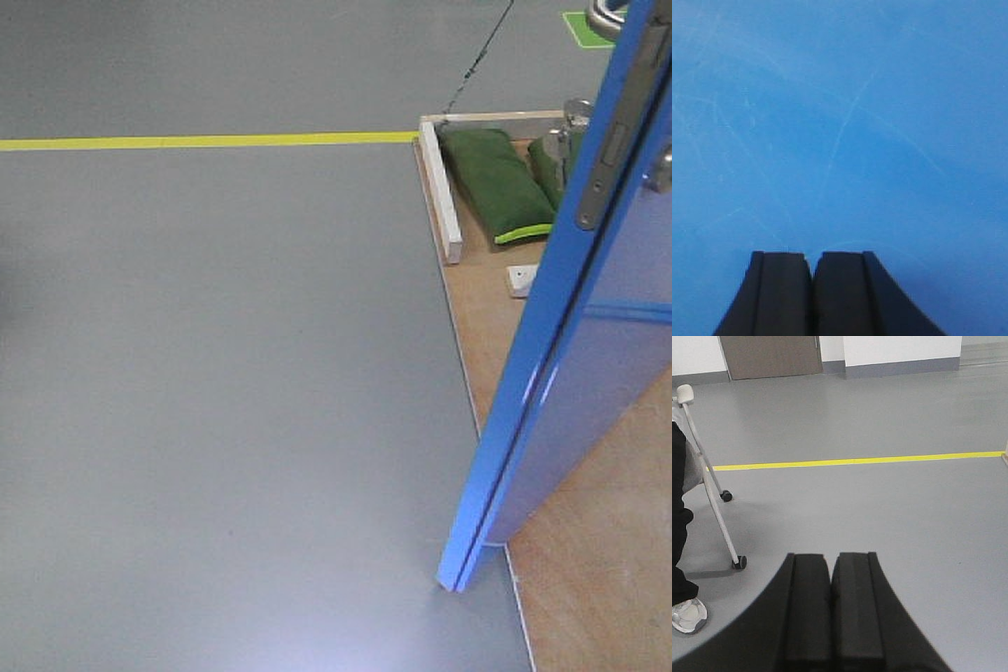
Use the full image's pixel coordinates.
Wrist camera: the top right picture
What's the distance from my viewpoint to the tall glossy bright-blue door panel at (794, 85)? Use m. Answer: About 0.151 m from the camera.
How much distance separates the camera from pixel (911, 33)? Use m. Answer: Pixel (911, 33) sits about 0.156 m away.
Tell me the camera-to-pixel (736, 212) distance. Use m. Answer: The camera is 0.147 m from pixel (736, 212).
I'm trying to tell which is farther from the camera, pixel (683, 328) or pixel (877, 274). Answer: I'd go with pixel (683, 328).
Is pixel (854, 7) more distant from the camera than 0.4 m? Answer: no
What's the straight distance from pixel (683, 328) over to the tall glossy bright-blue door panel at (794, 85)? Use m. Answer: It's about 0.080 m.
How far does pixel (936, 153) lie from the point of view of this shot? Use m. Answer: 0.157 m.
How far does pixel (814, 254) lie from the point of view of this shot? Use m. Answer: 0.150 m from the camera.
